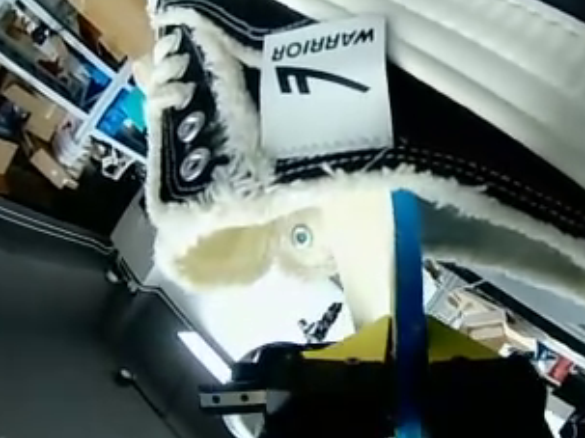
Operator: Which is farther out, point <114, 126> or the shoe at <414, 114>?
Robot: point <114, 126>
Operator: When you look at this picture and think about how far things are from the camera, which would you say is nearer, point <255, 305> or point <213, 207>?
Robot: point <213, 207>
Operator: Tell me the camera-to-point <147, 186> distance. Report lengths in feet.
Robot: about 0.4 ft
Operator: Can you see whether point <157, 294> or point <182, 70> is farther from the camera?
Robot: point <157, 294>
